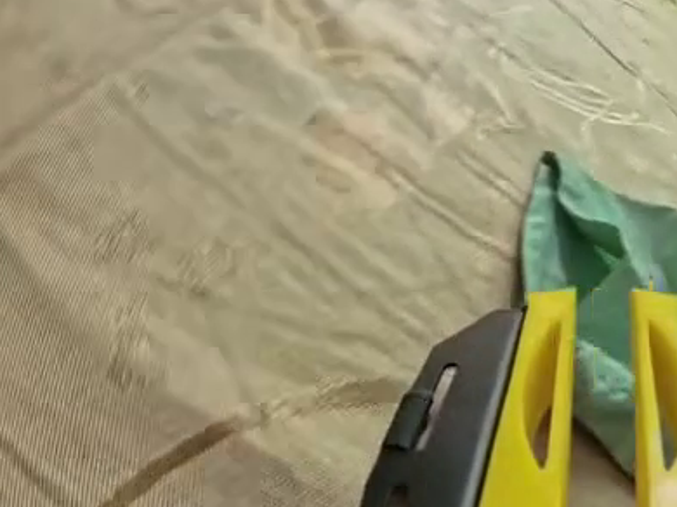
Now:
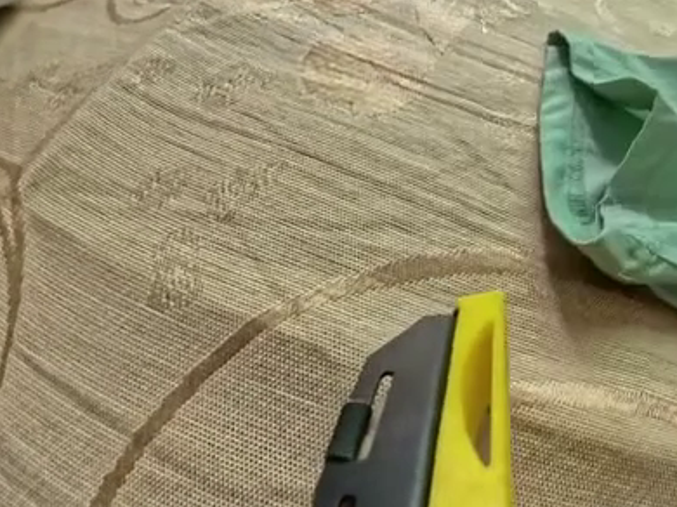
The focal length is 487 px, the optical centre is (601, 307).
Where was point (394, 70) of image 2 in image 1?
[390, 162]
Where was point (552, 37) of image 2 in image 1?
[545, 156]
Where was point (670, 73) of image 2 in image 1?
[638, 217]
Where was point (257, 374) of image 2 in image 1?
[217, 481]
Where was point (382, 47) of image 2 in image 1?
[383, 133]
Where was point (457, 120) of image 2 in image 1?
[440, 234]
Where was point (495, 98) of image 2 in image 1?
[479, 216]
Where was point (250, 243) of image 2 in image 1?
[221, 331]
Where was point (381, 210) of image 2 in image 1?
[355, 321]
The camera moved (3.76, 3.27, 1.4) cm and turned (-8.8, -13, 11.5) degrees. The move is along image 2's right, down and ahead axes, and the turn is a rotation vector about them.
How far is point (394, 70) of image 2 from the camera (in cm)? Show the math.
Same point in image 1: (390, 162)
Lens distortion: too large to triangulate
Estimated depth ≈ 23.1 cm
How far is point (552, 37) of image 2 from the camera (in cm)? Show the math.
Same point in image 1: (545, 156)
Lens distortion: too large to triangulate
Estimated depth ≈ 29.9 cm
